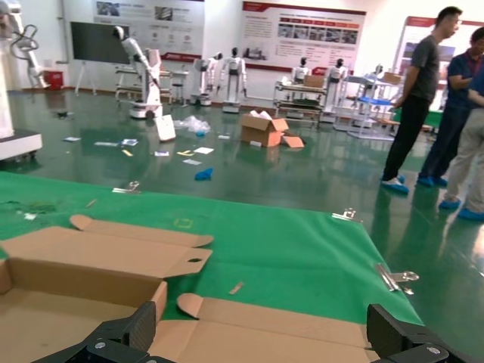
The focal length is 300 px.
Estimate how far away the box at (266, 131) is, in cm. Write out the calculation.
Real span: about 59.9 cm
Edges: (242, 128), (281, 133)
Span in the image = sqrt((281 - 242)^2 + (133 - 128)^2) = 39 px
Distance = focal length * real span / span in the image = 300 * 59.9 / 39 = 460.8 cm
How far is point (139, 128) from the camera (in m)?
4.625
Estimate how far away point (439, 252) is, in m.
2.108
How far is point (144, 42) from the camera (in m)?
6.226
